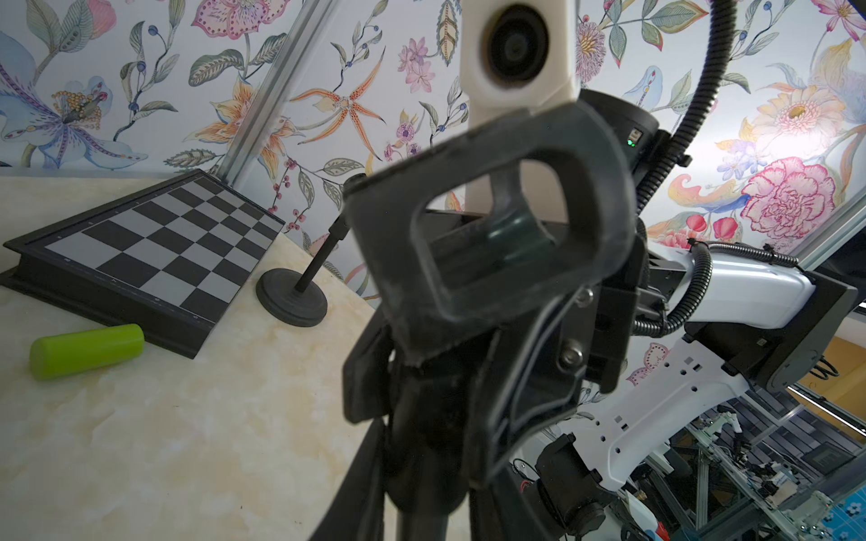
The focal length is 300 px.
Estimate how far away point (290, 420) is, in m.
0.339
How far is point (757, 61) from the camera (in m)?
0.559
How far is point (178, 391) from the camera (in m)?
0.286
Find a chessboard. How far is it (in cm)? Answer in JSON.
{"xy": [151, 262], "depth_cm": 32.5}
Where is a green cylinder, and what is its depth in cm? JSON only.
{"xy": [76, 352], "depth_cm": 23.5}
